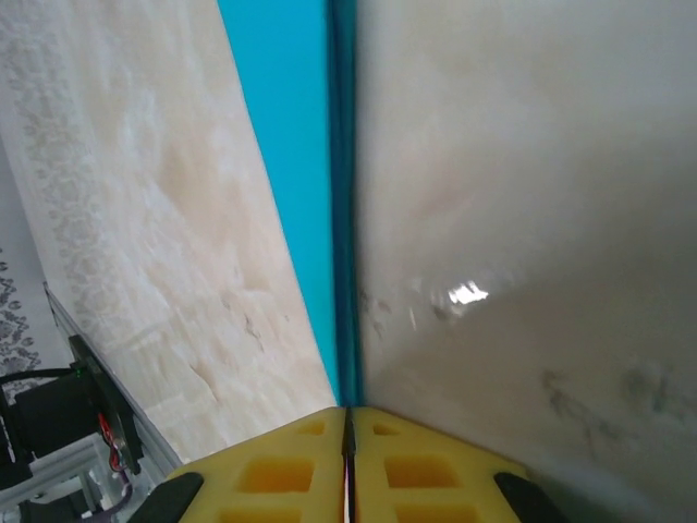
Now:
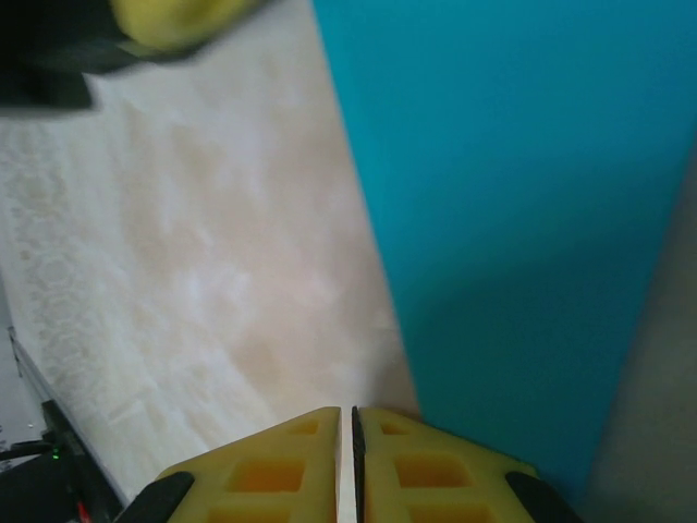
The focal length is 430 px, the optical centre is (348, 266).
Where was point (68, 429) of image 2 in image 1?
[89, 356]
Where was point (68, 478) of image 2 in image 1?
[89, 394]
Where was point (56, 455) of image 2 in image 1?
[79, 375]
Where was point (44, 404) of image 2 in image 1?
[70, 338]
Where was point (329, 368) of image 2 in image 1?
[208, 143]
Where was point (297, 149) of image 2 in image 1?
out of view
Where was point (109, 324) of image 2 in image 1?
[93, 220]
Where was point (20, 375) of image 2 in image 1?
[56, 324]
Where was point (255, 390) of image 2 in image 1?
[176, 207]
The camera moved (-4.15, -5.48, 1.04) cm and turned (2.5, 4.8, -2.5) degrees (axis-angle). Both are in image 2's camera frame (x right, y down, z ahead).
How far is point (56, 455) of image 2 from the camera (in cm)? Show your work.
Same point in image 1: (79, 375)
Lens distortion: small
Corrected for the turn = (79, 375) rotated by (-2.5, -4.8, 2.5) degrees = (17, 389)
Disparity in y = 389 − 455 = -66 px
Pixels from centre = 389 − 266 = 123 px
Depth = (focal length × move down − pixels from centre × move ahead) / disparity = (430 × (-5.48) − 123 × 1.04) / (-66) = (-2356.4 − 127.92) / (-66) = -2484.32 / (-66) = 37.6 cm
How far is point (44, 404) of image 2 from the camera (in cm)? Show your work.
Same point in image 1: (70, 338)
Lens distortion: small
Corrected for the turn = (70, 338) rotated by (-2.5, -4.8, 2.5) degrees = (10, 349)
Disparity in y = 349 − 404 = -55 px
Pixels from centre = 349 − 266 = 83 px
Depth = (focal length × move down − pixels from centre × move ahead) / disparity = (430 × (-5.48) − 83 × 1.04) / (-55) = (-2356.4 − 86.32) / (-55) = -2442.72 / (-55) = 44.4 cm
